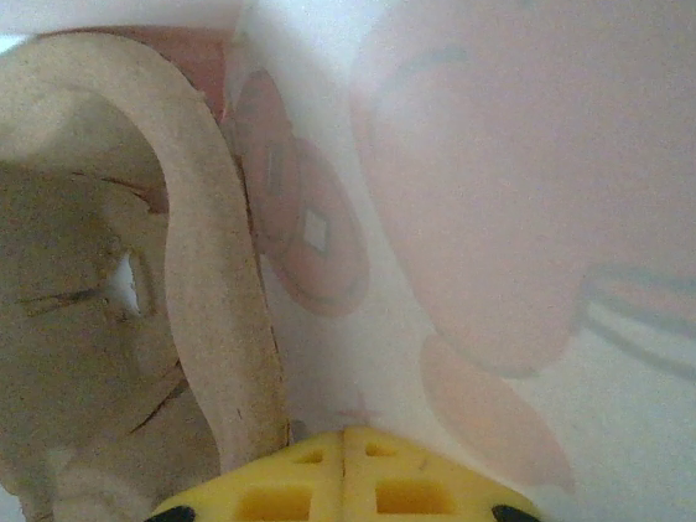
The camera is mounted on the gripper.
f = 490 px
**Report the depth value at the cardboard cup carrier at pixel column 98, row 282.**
15.0 cm

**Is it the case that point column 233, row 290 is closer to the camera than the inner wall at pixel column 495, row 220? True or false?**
false

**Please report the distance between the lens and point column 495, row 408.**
6.2 cm

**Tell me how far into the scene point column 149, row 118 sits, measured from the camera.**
8.5 cm

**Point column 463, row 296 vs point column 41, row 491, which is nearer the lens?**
point column 463, row 296

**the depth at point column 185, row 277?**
8.5 cm

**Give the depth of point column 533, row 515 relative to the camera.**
6.2 cm

